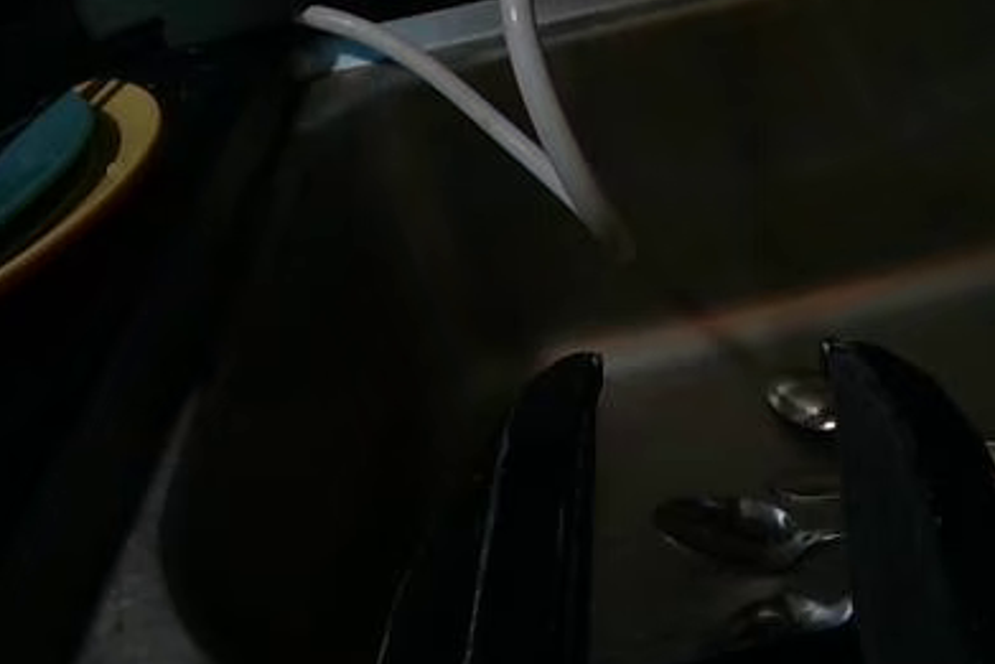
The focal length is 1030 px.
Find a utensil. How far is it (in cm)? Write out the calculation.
Pixel: (741, 530)
Endpoints: (662, 504), (809, 553)
Size in the image = sqrt((809 - 662)**2 + (553 - 504)**2) = 155 px
Actual size ~ 7.1 cm
Depth = focal length * actual size / size in the image = 1030 * 7.1 / 155 = 47.2 cm
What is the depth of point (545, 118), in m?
0.338
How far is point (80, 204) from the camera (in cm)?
27.0
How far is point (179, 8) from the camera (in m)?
0.452
